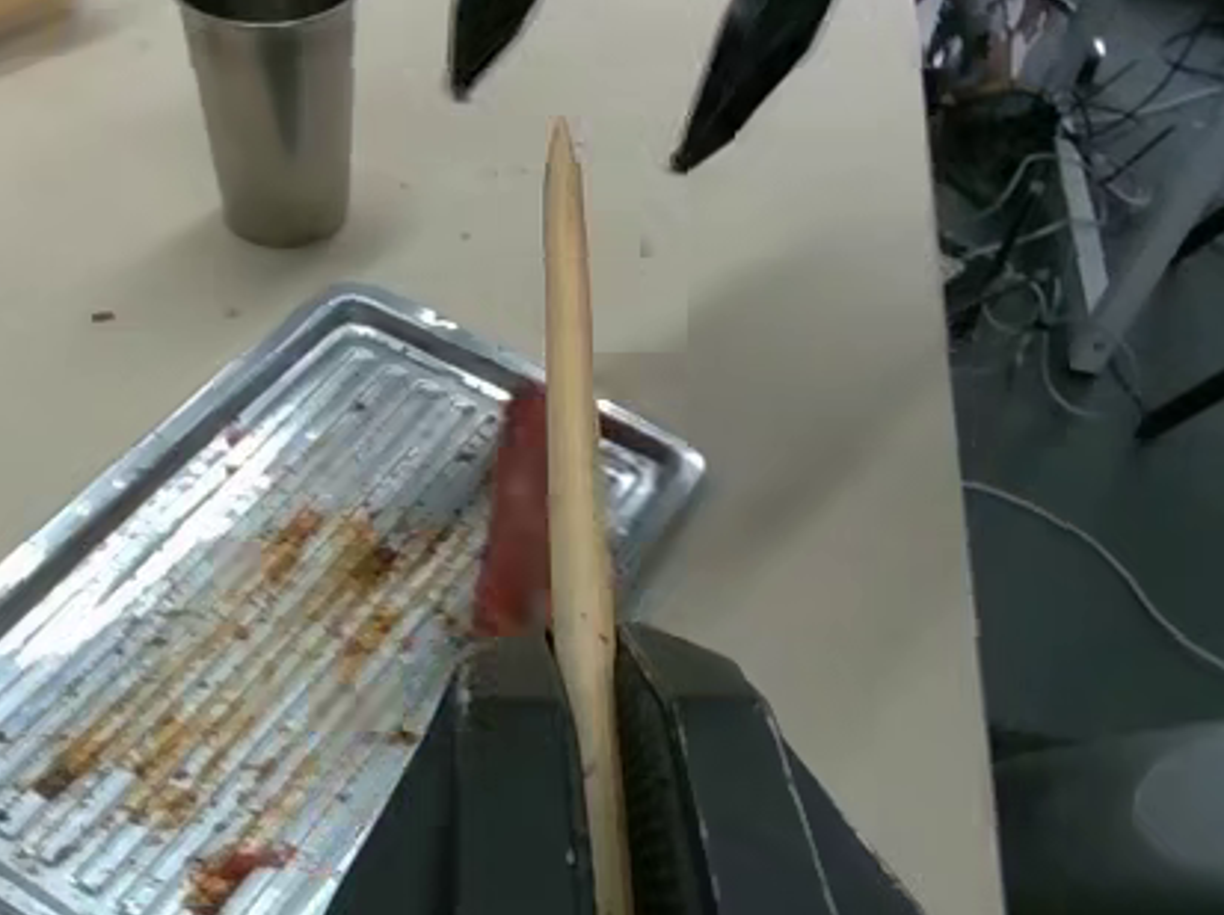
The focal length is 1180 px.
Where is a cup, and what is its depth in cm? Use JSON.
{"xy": [274, 90], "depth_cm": 36.5}
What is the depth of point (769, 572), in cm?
30.6
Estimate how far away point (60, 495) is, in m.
0.325
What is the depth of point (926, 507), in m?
0.324
